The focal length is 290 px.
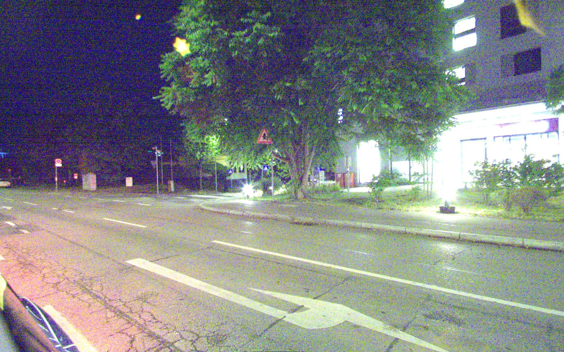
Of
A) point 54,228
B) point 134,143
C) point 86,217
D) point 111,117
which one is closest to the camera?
point 54,228

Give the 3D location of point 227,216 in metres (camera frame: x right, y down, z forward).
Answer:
(-1.78, 1.42, 10.48)

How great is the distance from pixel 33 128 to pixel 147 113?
24.4 meters

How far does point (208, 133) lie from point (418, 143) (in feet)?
29.0

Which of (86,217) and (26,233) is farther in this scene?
(86,217)

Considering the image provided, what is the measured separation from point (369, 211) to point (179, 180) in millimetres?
37135

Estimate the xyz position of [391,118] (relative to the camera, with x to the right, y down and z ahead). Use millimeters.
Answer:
(4671, -2263, 11995)

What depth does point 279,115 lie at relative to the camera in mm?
11616

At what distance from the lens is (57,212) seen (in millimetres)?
12420

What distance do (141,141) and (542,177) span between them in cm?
3217

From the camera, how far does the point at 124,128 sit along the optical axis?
31939 millimetres

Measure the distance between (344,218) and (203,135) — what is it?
27.6ft

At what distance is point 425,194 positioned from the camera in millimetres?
13673

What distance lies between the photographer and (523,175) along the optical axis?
31.0 ft

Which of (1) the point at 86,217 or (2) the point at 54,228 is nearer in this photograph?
(2) the point at 54,228

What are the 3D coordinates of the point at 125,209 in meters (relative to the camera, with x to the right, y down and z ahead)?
(-6.98, 1.52, 13.48)

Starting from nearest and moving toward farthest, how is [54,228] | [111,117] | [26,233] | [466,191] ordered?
[26,233], [54,228], [466,191], [111,117]

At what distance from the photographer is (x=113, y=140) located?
31.5 metres

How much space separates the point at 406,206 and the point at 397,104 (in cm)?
385

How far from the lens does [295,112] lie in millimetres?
9546

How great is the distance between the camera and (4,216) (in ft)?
38.0

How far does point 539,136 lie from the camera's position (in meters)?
16.2
